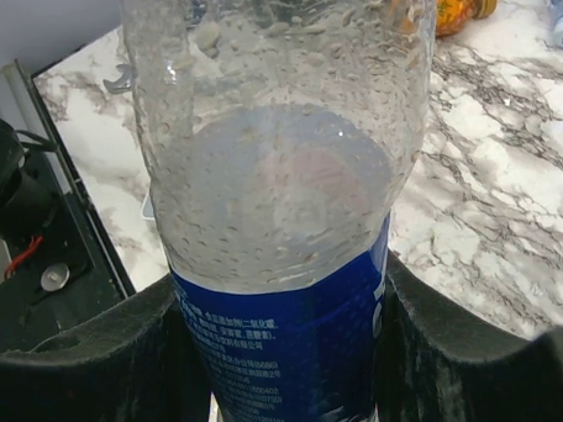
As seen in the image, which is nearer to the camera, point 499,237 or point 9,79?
point 499,237

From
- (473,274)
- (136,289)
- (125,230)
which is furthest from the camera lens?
(125,230)

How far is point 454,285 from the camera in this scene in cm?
39.1

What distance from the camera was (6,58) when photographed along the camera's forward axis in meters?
0.698

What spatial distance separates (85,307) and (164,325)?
1.393 feet

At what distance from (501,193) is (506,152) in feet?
0.146

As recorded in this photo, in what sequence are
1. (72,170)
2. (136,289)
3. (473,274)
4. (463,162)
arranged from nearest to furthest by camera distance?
(473,274), (463,162), (136,289), (72,170)

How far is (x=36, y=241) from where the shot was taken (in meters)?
0.518

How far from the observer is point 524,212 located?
40.3 cm

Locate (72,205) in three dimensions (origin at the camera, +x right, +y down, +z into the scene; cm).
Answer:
(-22.5, -0.7, 53.8)

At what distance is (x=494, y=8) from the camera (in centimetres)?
49.8

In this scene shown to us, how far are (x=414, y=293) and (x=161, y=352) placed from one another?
49mm

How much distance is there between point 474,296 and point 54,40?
0.662 m

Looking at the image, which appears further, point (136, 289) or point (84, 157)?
point (84, 157)

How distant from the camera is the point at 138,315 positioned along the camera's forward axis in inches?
3.64

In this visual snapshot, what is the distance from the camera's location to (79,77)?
65.3 centimetres

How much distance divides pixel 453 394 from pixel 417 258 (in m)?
0.371

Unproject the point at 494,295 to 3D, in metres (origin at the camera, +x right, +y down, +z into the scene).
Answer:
(0.170, 0.068, 0.378)

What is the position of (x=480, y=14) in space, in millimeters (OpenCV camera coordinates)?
(218, -216, 503)

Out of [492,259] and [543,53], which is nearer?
[492,259]

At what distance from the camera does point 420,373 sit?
0.071 metres

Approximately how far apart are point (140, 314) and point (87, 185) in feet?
1.647

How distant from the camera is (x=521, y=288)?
0.375 meters
